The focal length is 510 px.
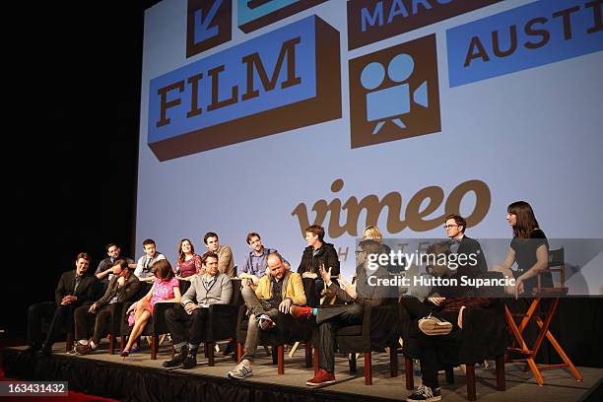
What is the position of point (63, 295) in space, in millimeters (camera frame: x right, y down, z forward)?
(-2381, 942, 5062)

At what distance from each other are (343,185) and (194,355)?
211cm

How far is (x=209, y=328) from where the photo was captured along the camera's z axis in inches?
156

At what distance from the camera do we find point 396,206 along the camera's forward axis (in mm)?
4602

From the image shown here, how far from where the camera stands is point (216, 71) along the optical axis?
6336 mm

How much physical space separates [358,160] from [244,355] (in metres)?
2.21

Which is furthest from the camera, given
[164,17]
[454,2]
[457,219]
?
[164,17]

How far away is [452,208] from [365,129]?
119 cm

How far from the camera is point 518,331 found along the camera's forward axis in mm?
3363

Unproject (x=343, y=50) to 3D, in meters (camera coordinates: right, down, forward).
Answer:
(0.42, -1.52, 5.11)

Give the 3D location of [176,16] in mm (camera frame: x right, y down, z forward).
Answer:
(-1723, -2554, 6992)

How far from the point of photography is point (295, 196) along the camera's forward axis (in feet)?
17.6

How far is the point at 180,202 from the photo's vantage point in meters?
6.52

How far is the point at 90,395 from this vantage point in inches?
164

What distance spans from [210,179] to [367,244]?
3.16 m

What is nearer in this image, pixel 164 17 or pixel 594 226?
pixel 594 226

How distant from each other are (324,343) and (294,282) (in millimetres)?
557

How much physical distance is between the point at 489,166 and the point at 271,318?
2.13m

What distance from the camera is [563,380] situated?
10.4ft

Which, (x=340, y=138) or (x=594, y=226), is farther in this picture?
(x=340, y=138)

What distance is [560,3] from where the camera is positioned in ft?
12.8

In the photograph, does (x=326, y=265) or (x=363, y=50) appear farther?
(x=363, y=50)

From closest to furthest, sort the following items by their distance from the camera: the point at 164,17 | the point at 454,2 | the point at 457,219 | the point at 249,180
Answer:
1. the point at 457,219
2. the point at 454,2
3. the point at 249,180
4. the point at 164,17
